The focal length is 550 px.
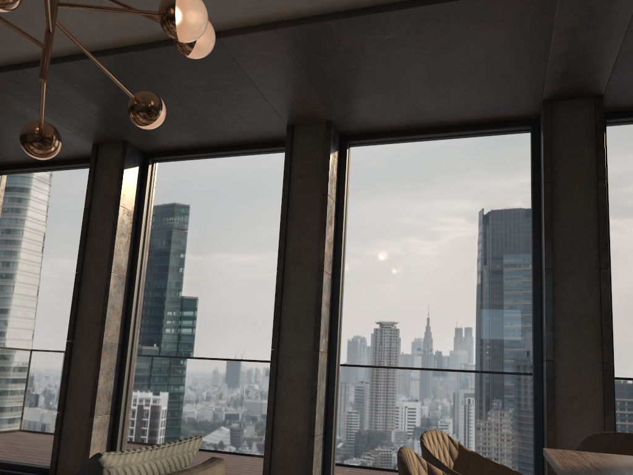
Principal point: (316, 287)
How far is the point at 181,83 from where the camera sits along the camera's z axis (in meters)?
3.86

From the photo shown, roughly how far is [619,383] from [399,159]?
2268 mm

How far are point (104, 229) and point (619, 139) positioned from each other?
4.17 metres

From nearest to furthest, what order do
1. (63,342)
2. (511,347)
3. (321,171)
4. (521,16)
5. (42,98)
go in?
(42,98) < (521,16) < (511,347) < (321,171) < (63,342)

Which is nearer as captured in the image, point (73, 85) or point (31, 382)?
point (73, 85)

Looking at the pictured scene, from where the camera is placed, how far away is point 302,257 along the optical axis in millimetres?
4191

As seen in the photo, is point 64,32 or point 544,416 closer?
point 64,32

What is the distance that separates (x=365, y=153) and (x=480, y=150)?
0.90 metres

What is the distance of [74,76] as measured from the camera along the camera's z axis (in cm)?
385

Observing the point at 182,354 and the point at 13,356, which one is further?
the point at 13,356

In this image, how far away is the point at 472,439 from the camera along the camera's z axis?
12.6 feet

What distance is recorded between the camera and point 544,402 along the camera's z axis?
3.56 metres

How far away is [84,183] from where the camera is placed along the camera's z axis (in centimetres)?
534

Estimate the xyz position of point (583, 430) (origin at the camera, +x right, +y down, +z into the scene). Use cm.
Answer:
(167, 89, 340)

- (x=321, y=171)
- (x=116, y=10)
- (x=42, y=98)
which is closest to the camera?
(x=116, y=10)

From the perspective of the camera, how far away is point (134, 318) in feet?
16.0

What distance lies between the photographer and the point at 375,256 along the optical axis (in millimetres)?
4292

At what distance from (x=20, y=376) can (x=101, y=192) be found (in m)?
1.92

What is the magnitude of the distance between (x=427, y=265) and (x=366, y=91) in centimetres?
134

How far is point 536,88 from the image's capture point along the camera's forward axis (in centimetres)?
366

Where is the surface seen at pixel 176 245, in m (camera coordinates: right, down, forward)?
(-1.25, -0.37, 4.88)

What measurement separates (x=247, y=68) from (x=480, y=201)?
6.36 feet

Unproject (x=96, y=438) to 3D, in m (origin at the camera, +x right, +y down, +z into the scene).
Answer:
(-1.82, 1.25, 4.52)
